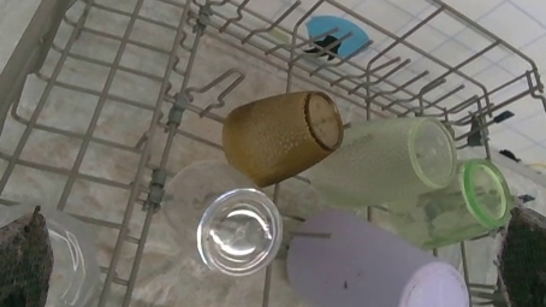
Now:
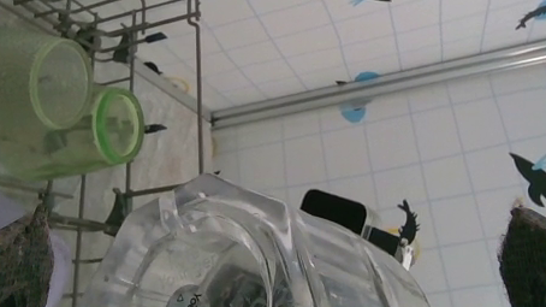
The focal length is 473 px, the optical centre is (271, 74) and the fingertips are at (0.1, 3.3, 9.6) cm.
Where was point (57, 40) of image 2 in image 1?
[422, 117]
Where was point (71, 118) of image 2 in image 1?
[444, 180]
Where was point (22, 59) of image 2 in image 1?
[401, 135]
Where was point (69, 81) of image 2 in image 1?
[437, 149]
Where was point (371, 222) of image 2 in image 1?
out of view
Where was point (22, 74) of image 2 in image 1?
[403, 145]
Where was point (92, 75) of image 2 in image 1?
[453, 148]
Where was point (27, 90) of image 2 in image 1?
[408, 157]
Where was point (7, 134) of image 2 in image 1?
[398, 206]
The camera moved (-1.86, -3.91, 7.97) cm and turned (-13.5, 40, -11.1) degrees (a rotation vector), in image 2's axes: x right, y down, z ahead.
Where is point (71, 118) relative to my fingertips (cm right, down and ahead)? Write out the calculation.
In image 1: (444, 180)
Lens distortion: small
With the camera's turn undone = (444, 180) rotated by (13.5, -40, 11.1) degrees = (88, 61)
Disparity in y = 61 − 118 = -57 px
Pixels from centre = 61 − 74 = -13 px
Depth = (focal length × move down − pixels from centre × move ahead) / disparity = (473 × (-3.91) − (-13) × 7.97) / (-57) = (-1849.43 − (-103.61)) / (-57) = -1745.82 / (-57) = 30.6 cm
Right of the camera = (x − centre x) × depth / focal length = (71 − 271) × 30.6 / 473 = -12.9 cm
Down from the camera = (y − centre y) × depth / focal length = (118 − 74) × 30.6 / 473 = 2.8 cm
Offset = (right, down, depth) − fingertips = (-12.9, 2.8, 30.6) − (0.1, 3.3, 9.6) = (-13.0, -0.5, 21.0) cm
Between the fingers? no
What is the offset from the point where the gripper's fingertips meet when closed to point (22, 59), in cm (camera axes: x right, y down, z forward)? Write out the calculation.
In image 1: (401, 135)
Lens distortion: small
With the camera's turn undone = (401, 135) rotated by (13.5, -40, 11.1) degrees = (51, 10)
Disparity in y = 10 − 59 = -49 px
Pixels from centre = 10 − 74 = -64 px
Depth = (focal length × move down − pixels from centre × move ahead) / disparity = (473 × (-3.91) − (-64) × 7.97) / (-49) = (-1849.43 − (-510.08)) / (-49) = -1339.35 / (-49) = 27.3 cm
Right of the camera = (x − centre x) × depth / focal length = (22 − 271) × 27.3 / 473 = -14.4 cm
Down from the camera = (y − centre y) × depth / focal length = (59 − 74) × 27.3 / 473 = -0.9 cm
Offset = (right, down, depth) − fingertips = (-14.4, -0.9, 27.3) − (0.1, 3.3, 9.6) = (-14.5, -4.2, 17.7) cm
Between the fingers? no
